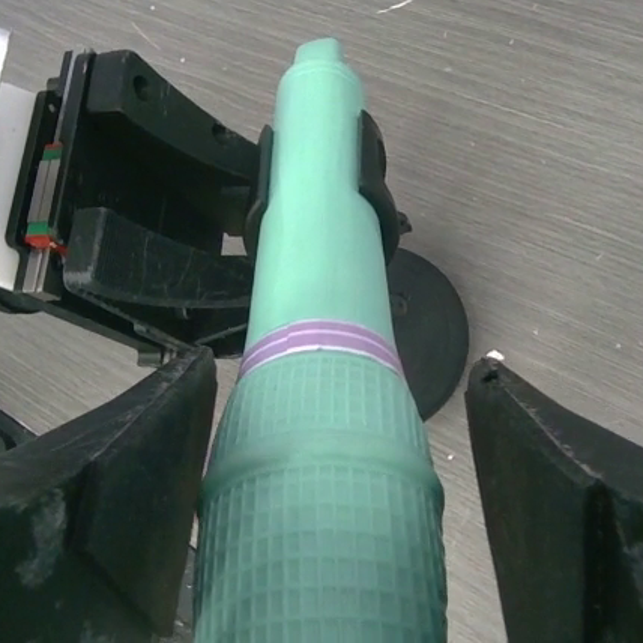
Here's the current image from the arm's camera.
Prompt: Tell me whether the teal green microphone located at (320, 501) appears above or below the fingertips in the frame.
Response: below

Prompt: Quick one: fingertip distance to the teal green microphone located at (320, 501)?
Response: ~4.6cm

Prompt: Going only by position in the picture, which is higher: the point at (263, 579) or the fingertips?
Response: the fingertips

